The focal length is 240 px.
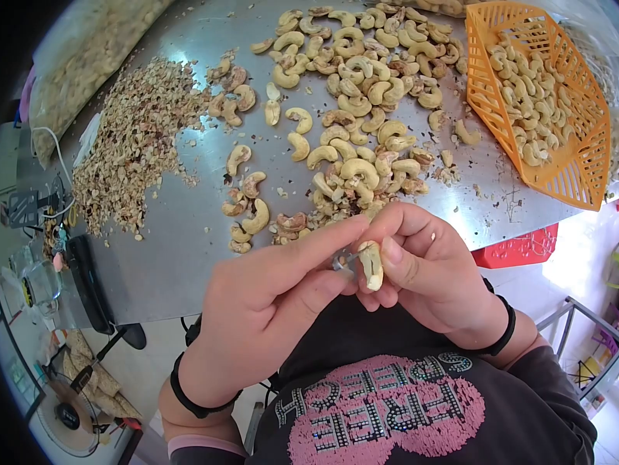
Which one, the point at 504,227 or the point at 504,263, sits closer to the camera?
the point at 504,227

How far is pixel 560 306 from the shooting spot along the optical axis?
793mm

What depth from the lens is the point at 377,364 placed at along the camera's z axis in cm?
20.2

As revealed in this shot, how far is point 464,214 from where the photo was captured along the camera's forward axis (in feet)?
0.622

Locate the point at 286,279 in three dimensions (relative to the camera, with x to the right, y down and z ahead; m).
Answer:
(-0.011, 0.022, 0.110)

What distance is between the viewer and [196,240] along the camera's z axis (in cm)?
22.2

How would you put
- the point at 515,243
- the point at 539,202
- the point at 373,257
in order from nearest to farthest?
the point at 373,257, the point at 539,202, the point at 515,243

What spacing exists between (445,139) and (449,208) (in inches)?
2.54

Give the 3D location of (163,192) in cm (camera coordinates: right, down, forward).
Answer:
(-15.6, -4.4, 21.5)

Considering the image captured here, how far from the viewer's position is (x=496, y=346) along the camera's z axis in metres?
0.149

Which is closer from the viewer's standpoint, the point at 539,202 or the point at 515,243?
the point at 539,202

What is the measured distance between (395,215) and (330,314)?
16.4 cm

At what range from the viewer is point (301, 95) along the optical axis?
0.185 metres

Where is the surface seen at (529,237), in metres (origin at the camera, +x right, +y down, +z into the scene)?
(0.501, 0.003, 0.375)

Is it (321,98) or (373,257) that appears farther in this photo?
(321,98)

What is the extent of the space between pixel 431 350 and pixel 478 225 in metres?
0.139

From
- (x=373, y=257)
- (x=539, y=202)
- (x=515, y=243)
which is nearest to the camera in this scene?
(x=373, y=257)

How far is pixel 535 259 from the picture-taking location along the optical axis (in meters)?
0.390

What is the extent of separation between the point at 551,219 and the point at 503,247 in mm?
264

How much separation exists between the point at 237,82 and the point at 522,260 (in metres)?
0.644

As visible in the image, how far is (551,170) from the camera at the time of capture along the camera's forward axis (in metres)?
0.159

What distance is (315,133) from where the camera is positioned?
192mm

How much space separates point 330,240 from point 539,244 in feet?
1.965
